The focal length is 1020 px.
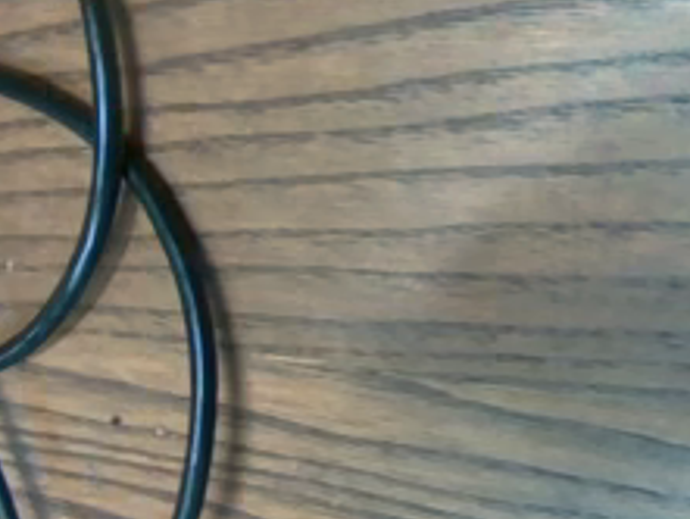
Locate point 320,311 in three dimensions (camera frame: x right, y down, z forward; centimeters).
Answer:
(-0.4, 0.9, 18.1)

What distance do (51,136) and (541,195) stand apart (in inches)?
3.92

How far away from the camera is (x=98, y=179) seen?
0.190 m

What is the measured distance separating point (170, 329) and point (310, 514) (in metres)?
0.044

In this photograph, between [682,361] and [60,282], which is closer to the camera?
[682,361]

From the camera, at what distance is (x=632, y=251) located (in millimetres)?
149

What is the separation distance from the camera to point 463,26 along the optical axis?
0.507 feet

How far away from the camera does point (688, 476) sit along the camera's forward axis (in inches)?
5.98

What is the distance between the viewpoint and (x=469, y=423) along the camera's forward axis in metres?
0.170

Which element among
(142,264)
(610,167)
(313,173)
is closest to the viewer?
(610,167)

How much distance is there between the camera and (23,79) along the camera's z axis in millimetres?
202

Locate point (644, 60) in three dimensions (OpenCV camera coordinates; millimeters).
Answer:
(43, -29, 141)

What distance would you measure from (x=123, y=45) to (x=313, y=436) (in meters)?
0.078

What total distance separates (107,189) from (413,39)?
0.215 ft

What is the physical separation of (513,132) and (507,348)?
3.5cm

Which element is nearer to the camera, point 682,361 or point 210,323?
point 682,361

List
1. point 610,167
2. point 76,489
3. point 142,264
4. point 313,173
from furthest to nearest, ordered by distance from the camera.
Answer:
point 76,489
point 142,264
point 313,173
point 610,167

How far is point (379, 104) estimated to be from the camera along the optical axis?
16.5 centimetres

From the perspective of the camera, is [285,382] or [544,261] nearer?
[544,261]

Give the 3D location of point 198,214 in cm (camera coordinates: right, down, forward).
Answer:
(-2.6, -0.8, 18.9)

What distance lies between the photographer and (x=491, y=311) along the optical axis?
163 mm

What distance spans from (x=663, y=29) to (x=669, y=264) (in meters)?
0.034

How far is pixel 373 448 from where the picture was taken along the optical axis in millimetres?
182
